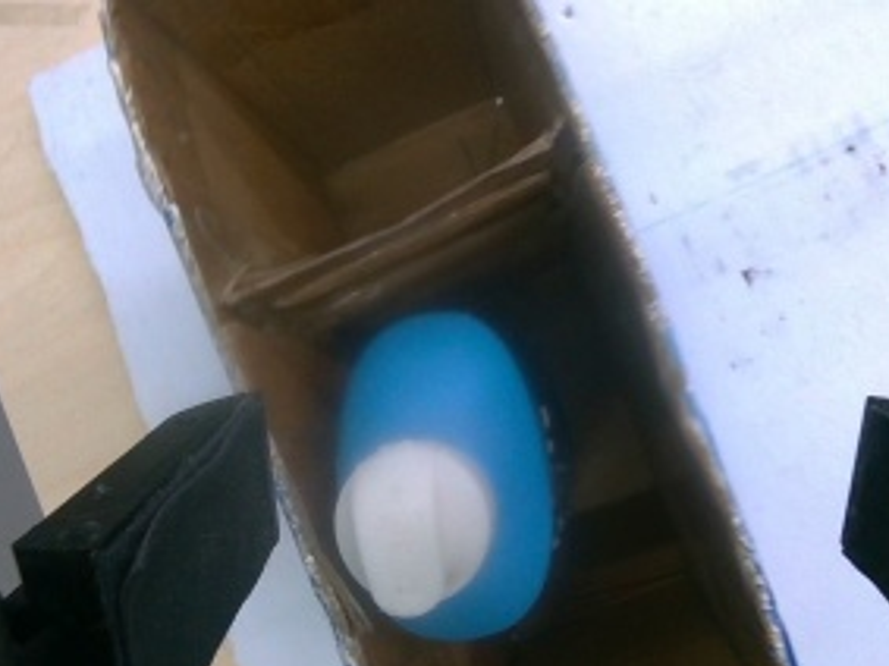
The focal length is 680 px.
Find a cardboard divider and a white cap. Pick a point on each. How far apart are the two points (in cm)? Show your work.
Cardboard divider: pixel (391, 243), depth ~ 18.5 cm
White cap: pixel (413, 526), depth ~ 12.9 cm
Offset across the image ~ 6.6 cm
Depth offset = 18.5 - 12.9 = 5.6 cm
Total distance = sqrt(offset across the image**2 + depth offset**2) = sqrt(6.6**2 + 5.6**2) = 8.7 cm
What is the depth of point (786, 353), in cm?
31.8
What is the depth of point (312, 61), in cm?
24.7
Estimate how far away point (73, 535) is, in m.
0.061
